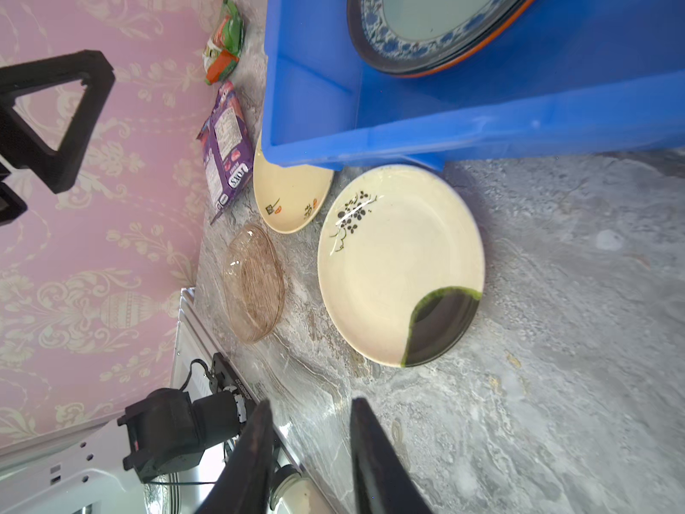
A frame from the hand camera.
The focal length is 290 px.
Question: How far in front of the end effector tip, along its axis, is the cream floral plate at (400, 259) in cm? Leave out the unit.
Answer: 15.1

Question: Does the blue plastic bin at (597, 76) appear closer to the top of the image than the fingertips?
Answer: yes

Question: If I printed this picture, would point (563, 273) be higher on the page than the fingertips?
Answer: yes

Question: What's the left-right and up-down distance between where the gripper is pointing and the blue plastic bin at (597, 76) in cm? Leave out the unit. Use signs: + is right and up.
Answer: [15.4, 9.6]

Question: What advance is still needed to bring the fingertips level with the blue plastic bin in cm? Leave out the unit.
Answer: 11.1

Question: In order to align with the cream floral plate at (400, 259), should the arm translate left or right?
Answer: right

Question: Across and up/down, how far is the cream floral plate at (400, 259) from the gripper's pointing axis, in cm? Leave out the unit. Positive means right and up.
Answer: [7.9, -2.8]

